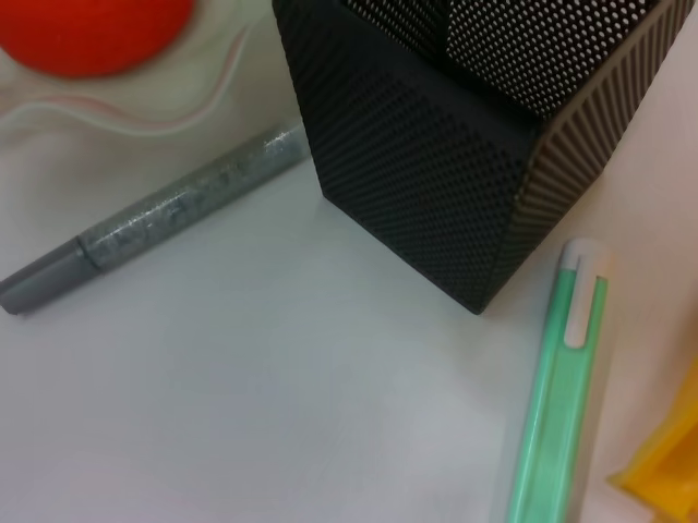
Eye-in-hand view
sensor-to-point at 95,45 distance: 24.0 centimeters
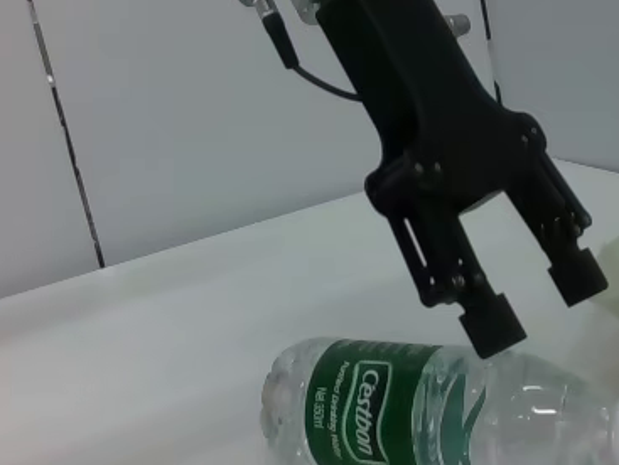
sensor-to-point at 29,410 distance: 63.7 centimeters
